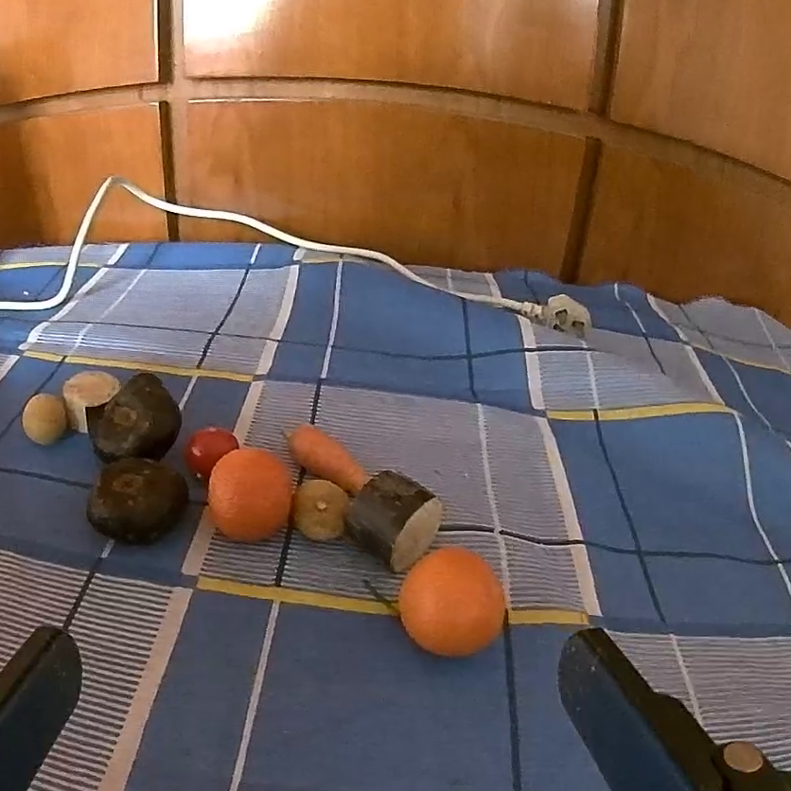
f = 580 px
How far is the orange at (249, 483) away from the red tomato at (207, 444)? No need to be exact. About 5 centimeters apart.
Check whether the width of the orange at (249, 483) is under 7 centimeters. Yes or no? yes
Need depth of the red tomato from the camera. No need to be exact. Maybe 27 centimeters.
